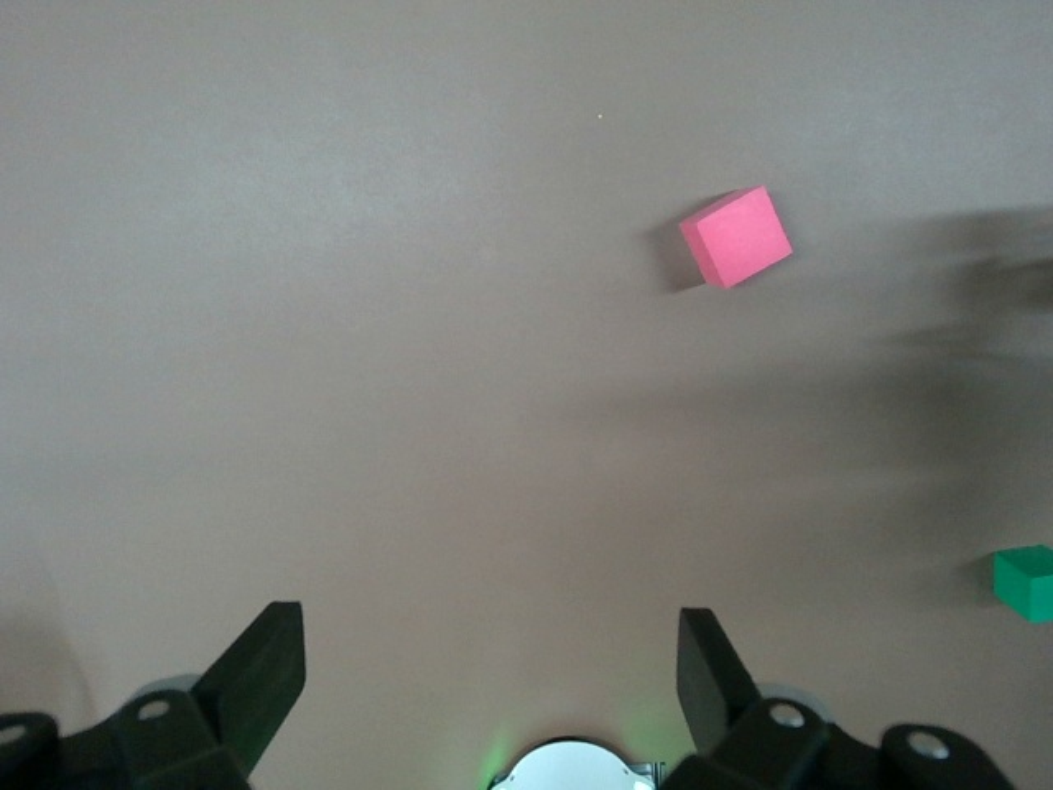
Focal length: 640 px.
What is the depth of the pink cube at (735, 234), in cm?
51.7
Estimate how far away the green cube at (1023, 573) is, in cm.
62.1
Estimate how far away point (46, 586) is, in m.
0.655
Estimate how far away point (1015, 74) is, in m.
0.523
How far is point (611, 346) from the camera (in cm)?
58.5
